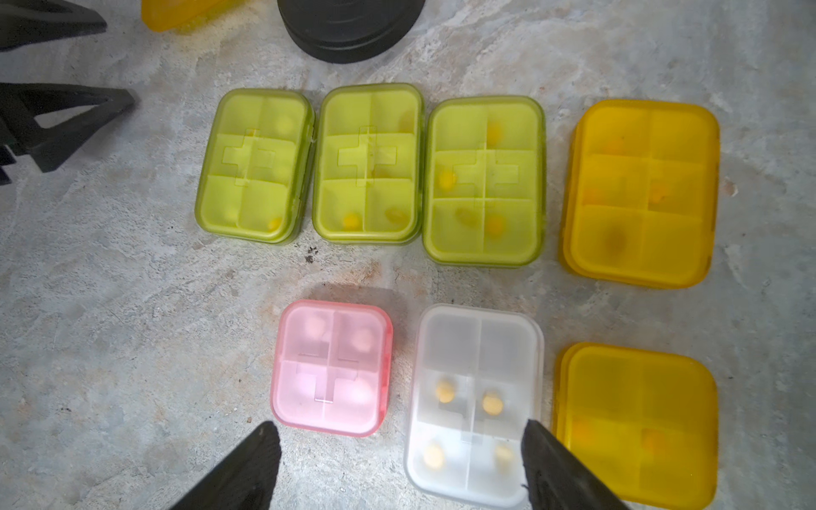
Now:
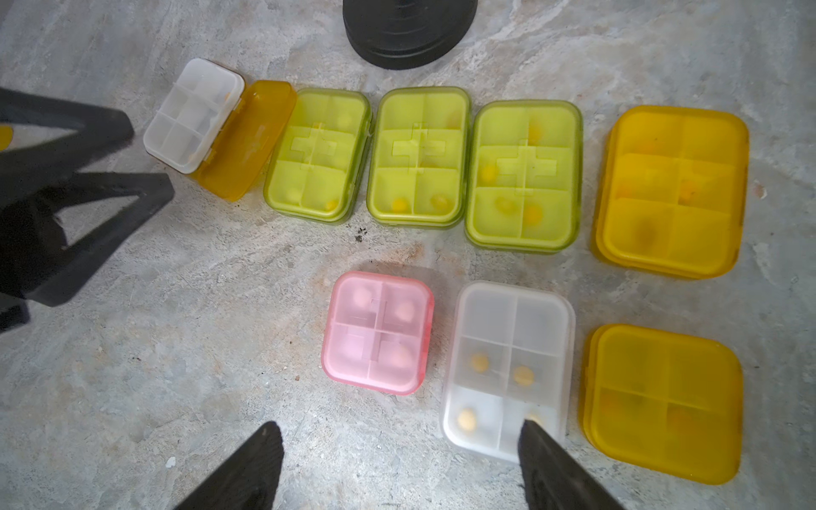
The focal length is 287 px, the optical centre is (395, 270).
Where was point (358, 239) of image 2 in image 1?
[309, 259]
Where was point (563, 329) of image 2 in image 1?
[531, 353]
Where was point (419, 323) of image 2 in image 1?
[377, 354]
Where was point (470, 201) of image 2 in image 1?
[427, 214]
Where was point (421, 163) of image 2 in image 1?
[371, 174]
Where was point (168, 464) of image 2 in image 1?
out of view
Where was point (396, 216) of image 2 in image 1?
[346, 235]
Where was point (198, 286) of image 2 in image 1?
[131, 322]
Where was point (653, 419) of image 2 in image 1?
[627, 445]
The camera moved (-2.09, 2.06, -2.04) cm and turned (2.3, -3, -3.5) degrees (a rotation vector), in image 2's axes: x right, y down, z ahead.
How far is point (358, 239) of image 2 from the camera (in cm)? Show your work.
In image 1: (309, 259)
Lens distortion: small
Corrected for the turn = (309, 259) rotated by (-2.3, 3, 3.5) degrees = (326, 266)
Shift in x = 326 - 358 = -32 px
Pixels from centre = 326 - 395 = -69 px
Depth = (focal length × move right - pixels from centre × move ahead) / shift = (287 × (-2.09) - (-69) × (-2.04)) / (-32) = (-599.83 - 140.76) / (-32) = -740.59 / (-32) = 23.1 cm
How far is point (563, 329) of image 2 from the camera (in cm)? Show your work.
In image 1: (531, 353)
Lens distortion: small
Corrected for the turn = (531, 353) rotated by (-2.3, 3, 3.5) degrees = (546, 377)
Shift in y = 377 - 329 = 48 px
Pixels from centre = 377 - 270 = 107 px
Depth = (focal length × move down - pixels from centre × move ahead) / shift = (287 × 2.06 - 107 × (-2.04)) / 48 = (591.22 - (-218.28)) / 48 = 809.5 / 48 = 16.9 cm
